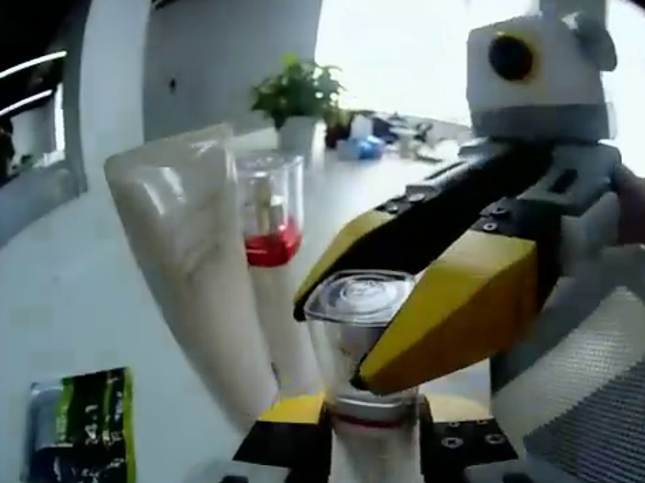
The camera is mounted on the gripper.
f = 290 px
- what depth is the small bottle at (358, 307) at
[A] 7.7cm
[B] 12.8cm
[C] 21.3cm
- [A]
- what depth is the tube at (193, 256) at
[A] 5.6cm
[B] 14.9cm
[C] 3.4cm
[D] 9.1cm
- [D]
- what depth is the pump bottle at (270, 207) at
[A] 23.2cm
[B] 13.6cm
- [B]
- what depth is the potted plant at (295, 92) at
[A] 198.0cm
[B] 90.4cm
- [B]
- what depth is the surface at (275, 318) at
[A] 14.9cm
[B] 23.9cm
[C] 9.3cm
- [A]
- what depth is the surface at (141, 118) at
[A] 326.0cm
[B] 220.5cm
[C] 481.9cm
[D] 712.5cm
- [B]
